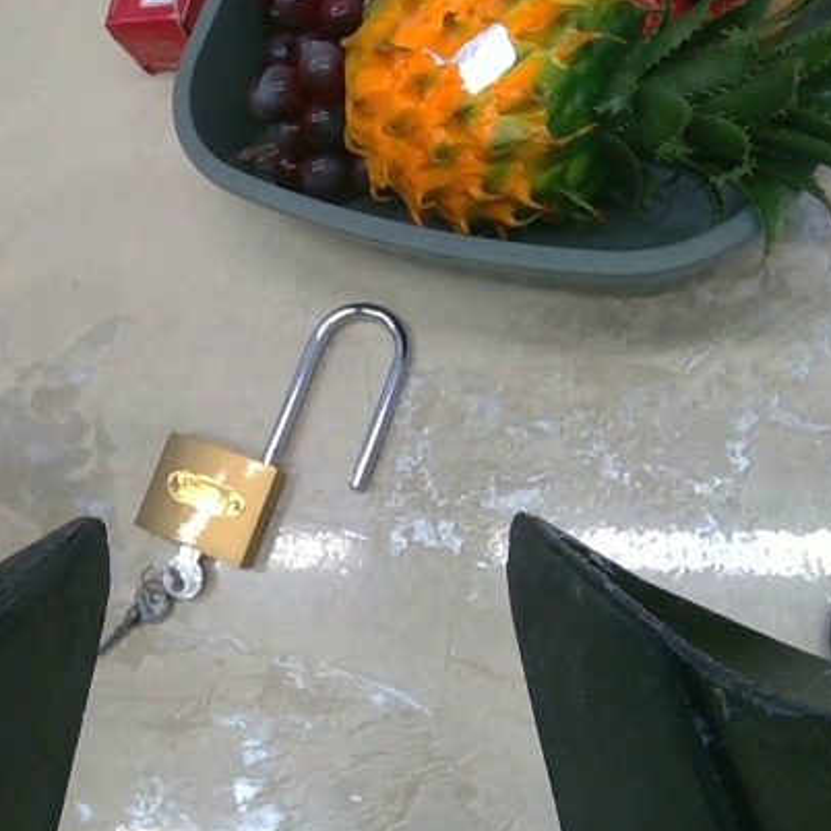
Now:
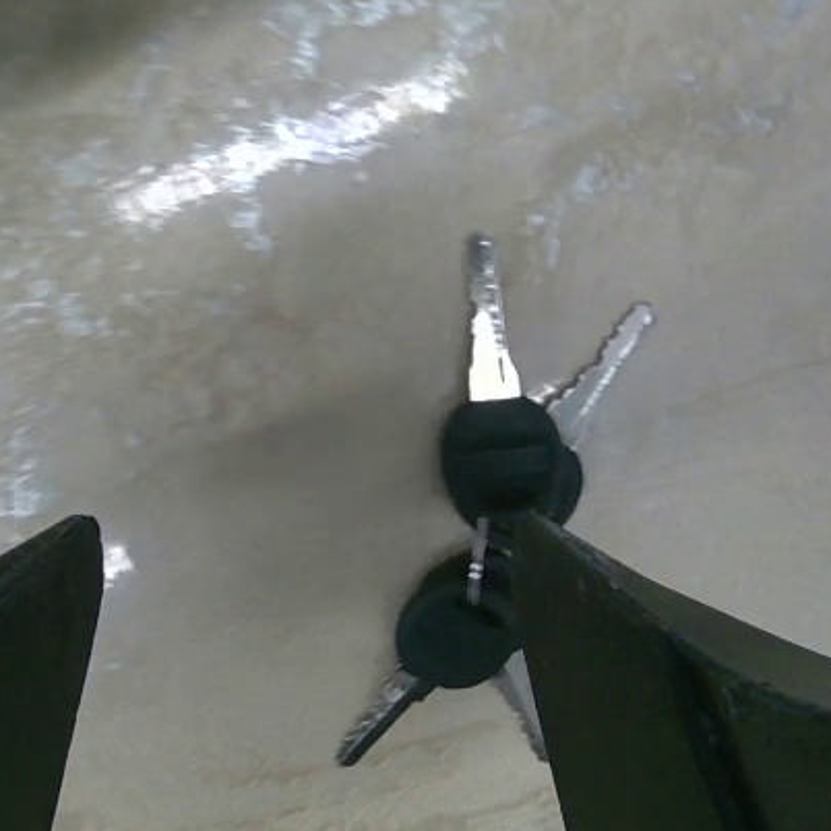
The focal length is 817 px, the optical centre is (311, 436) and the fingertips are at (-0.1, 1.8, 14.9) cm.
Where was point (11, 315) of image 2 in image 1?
[575, 455]
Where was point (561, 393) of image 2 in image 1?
out of view
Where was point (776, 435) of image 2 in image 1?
out of view
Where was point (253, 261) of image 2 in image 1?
[732, 469]
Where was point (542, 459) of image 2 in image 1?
out of view
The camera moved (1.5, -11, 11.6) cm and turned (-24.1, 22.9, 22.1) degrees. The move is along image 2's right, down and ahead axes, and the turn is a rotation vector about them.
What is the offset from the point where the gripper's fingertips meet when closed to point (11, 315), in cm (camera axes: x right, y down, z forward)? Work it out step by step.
Same point in image 1: (575, 455)
Lens distortion: small
Corrected for the turn = (575, 455) rotated by (24.1, -22.9, -22.1) degrees = (169, 59)
Shift in y = 59 - 315 = -256 px
Pixels from centre = 59 - 436 = -377 px
Depth = (focal length * move down - pixels from centre * move ahead) / shift = (817 * (-11) - (-377) * 11.6) / (-256) = (-8987 - (-4373.2)) / (-256) = -4613.8 / (-256) = 18.0 cm
Right of the camera = (x - centre x) * depth / focal length = (11 - 311) * 18.0 / 817 = -6.6 cm
Down from the camera = (y - centre y) * depth / focal length = (315 - 436) * 18.0 / 817 = -2.7 cm
Offset = (right, down, depth) - fingertips = (-6.6, -2.7, 18.0) - (-0.1, 1.8, 14.9) = (-6.5, -4.5, 3.1) cm
If I closed now, would that point be between the fingertips? no
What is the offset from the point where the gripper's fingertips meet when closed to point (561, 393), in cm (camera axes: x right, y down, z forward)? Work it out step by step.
Same point in image 1: out of view, so can't triangulate
Depth ~ 18.8 cm
Right of the camera = (x - centre x) * depth / focal length = (561 - 311) * 18.8 / 817 = 5.8 cm
Down from the camera = (y - centre y) * depth / focal length = (393 - 436) * 18.8 / 817 = -1.0 cm
Offset = (right, down, depth) - fingertips = (5.8, -1.0, 18.8) - (-0.1, 1.8, 14.9) = (5.9, -2.8, 3.9) cm
If I closed now, would that point be between the fingertips? no
